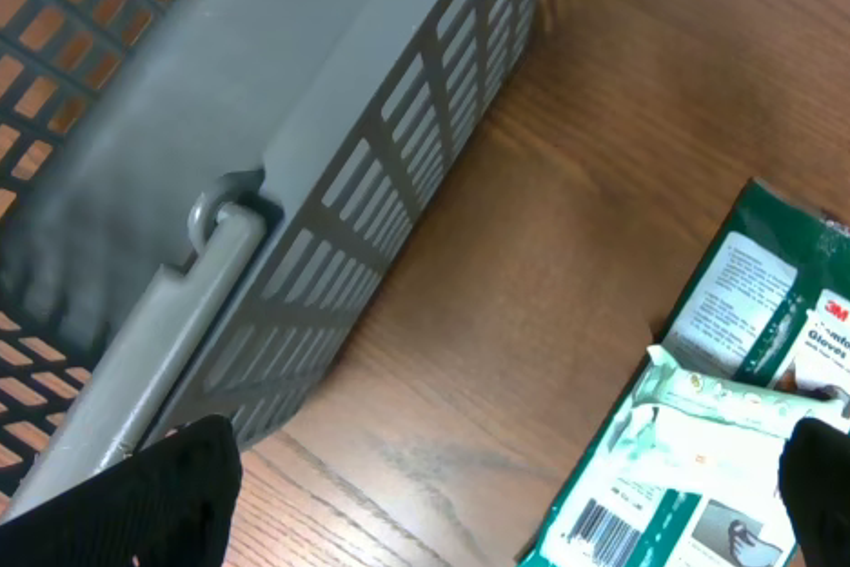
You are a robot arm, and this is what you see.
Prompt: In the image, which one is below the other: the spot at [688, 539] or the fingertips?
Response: the spot at [688, 539]

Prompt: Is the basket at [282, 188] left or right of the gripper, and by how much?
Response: 0.051 m to the left

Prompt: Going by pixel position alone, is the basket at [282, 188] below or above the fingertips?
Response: above

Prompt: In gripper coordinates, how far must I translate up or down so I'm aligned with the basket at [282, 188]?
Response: 0.023 m up

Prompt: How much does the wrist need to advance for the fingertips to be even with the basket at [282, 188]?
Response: 0.057 m

